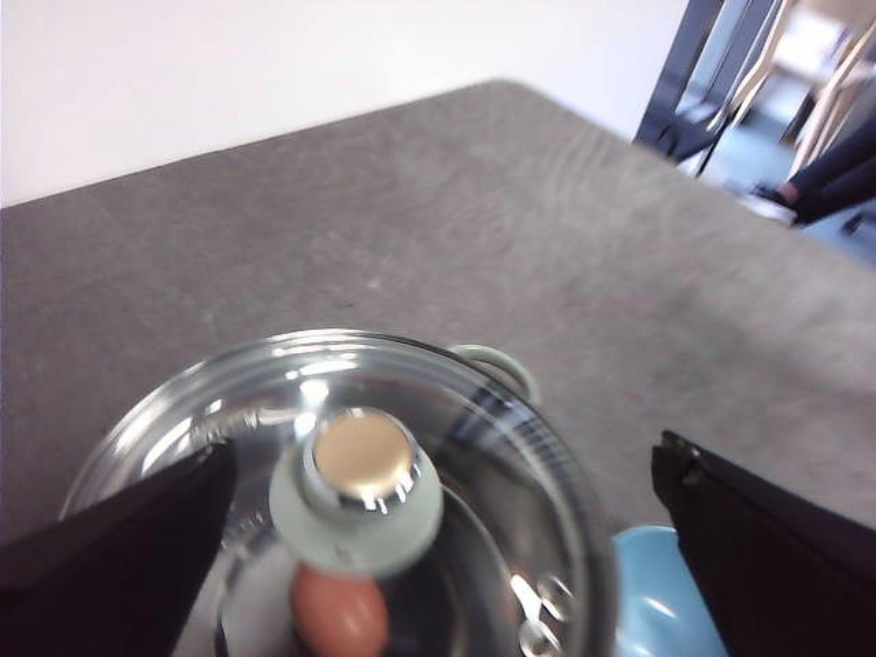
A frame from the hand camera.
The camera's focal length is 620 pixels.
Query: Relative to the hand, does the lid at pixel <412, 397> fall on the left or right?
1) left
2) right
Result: 1
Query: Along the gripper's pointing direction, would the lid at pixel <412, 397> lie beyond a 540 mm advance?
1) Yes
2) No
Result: 2
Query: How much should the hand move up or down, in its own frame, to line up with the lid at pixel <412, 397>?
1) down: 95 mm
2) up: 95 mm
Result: 1
